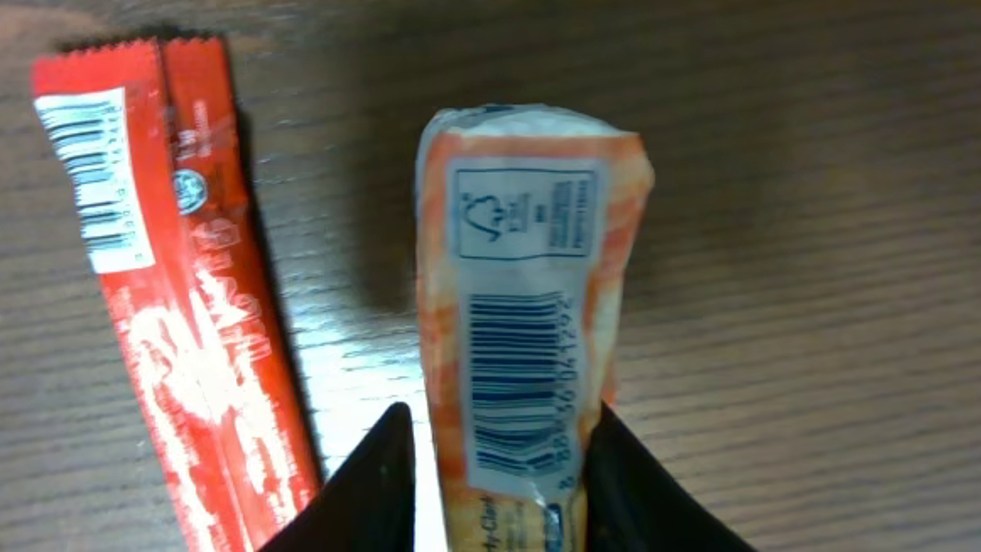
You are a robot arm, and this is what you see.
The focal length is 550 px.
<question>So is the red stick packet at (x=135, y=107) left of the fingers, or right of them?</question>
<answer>Left for the red stick packet at (x=135, y=107).</answer>
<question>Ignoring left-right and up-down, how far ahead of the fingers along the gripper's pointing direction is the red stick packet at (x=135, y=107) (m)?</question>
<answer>0.025m forward.</answer>
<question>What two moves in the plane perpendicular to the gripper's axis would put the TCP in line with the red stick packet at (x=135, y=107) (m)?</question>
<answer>You'd move 0.061m left and 0.054m up.</answer>
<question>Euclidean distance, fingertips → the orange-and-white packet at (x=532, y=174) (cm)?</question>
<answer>My estimate: 5.2cm.</answer>
